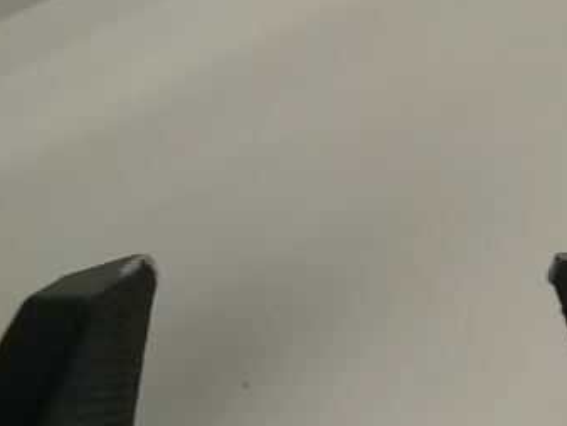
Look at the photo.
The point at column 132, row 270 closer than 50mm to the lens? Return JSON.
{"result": false}
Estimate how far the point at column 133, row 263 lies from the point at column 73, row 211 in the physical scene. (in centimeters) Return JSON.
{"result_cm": 13.0}
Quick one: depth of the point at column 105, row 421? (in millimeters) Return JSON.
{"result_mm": 76}
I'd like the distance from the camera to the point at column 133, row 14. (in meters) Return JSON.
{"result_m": 0.240}
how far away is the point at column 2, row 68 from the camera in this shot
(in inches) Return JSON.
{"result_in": 8.9}
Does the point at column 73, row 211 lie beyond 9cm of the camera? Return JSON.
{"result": true}
